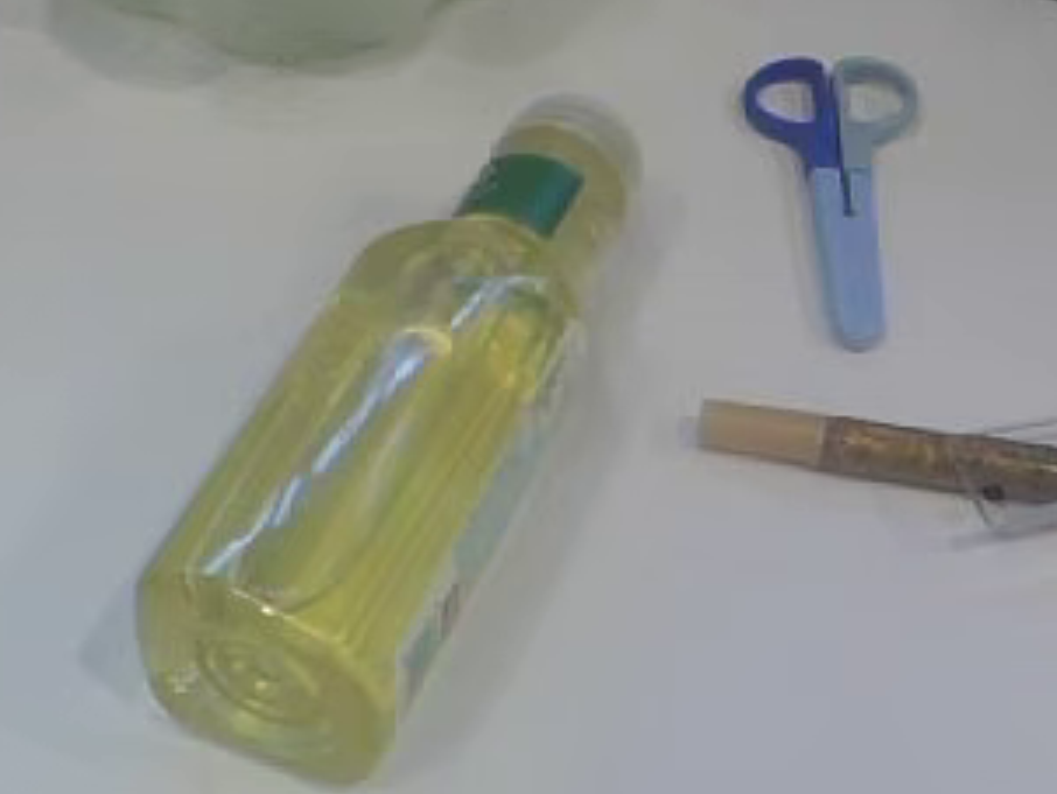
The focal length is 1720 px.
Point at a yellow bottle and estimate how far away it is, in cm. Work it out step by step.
Pixel: (376, 484)
Edge pixels: (284, 363), (523, 488)
Span in pixels = √((523 − 284)² + (488 − 363)²) = 270 px
Actual span ≈ 6.4 cm
Depth = focal length × actual span / span in pixels = 1720 × 6.4 / 270 = 40.8 cm
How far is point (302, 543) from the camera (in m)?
0.37
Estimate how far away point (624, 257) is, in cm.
50.5
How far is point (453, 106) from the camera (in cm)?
54.6
